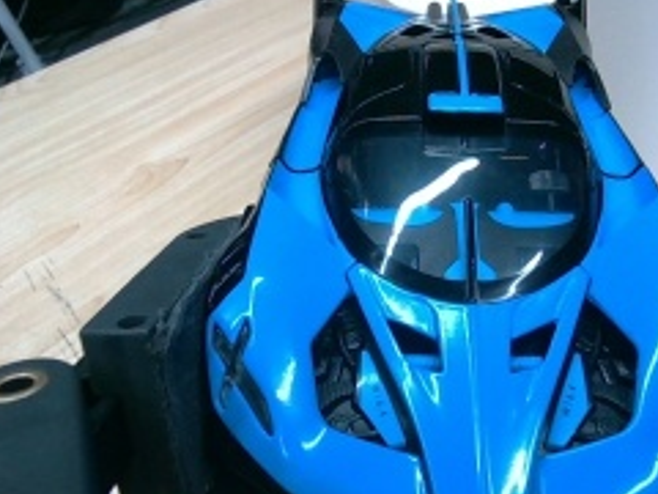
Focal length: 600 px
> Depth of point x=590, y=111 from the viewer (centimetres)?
Approx. 9.2 cm
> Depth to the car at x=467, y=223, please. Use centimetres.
Approx. 8.0 cm
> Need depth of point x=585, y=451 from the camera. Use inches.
Approx. 2.6 in
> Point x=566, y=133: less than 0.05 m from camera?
No
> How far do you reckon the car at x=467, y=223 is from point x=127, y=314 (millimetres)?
Approx. 46 mm
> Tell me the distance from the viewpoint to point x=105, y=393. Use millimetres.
Approx. 78 mm
